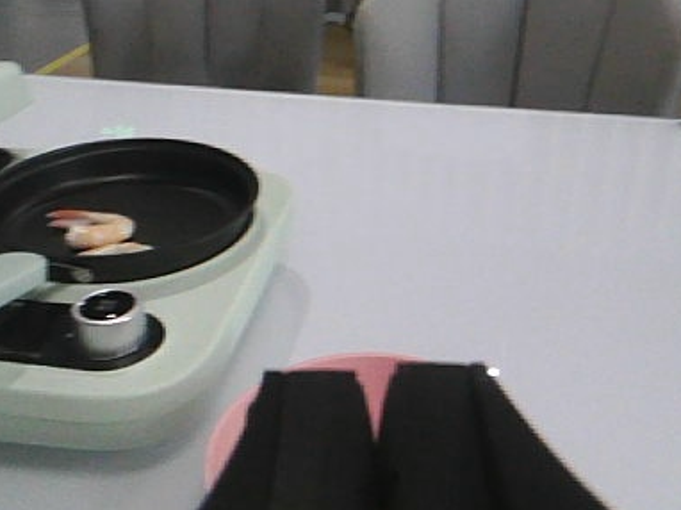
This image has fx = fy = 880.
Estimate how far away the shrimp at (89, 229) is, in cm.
48.5
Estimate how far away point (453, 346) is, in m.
0.524
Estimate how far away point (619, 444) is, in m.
0.450
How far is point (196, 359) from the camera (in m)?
0.407
